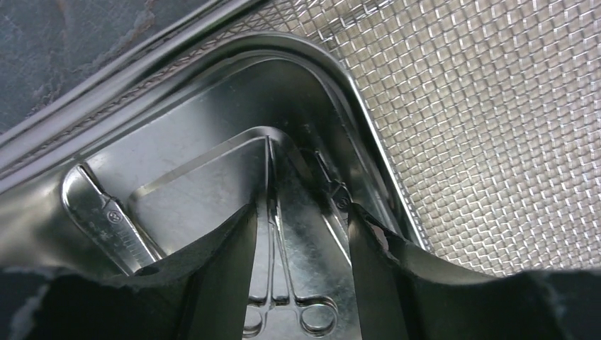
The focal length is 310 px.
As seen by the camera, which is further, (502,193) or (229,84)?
(502,193)

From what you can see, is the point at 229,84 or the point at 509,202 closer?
the point at 229,84

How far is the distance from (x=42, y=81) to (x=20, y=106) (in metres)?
0.02

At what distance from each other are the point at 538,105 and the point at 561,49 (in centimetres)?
2.4

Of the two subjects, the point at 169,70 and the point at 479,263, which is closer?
the point at 169,70

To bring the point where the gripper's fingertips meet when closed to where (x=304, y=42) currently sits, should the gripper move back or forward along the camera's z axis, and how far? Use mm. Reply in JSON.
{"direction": "back", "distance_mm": 20}

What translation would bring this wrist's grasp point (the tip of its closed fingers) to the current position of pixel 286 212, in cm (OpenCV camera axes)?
(-0.8, 0.3, 1.0)

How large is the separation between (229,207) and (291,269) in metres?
0.05

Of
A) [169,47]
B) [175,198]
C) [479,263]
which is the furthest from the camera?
[479,263]

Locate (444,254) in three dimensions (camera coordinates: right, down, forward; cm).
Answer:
(8.0, 4.8, 17.5)

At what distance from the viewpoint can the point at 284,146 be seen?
14.6 cm

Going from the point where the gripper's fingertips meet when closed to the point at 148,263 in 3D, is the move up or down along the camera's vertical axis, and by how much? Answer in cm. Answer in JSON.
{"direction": "down", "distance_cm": 3.2}

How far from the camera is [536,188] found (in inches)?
6.23

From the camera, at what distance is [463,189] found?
15.9cm

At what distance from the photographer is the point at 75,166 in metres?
0.15

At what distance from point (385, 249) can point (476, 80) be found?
0.10 m

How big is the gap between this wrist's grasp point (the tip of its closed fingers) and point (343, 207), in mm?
23

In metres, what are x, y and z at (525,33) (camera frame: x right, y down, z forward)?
(0.094, -0.059, 0.129)

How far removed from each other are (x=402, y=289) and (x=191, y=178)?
0.12 m

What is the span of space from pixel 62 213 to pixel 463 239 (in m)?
0.21

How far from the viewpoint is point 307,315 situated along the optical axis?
0.19 metres

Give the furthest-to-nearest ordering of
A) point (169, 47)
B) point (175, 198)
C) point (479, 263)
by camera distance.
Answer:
point (479, 263), point (175, 198), point (169, 47)

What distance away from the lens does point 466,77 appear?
0.449 feet

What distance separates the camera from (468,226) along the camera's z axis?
0.17 meters

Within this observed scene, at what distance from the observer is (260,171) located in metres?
0.15

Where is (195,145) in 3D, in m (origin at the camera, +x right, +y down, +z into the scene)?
(-0.053, -0.012, 0.146)

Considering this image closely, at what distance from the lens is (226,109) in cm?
13.9
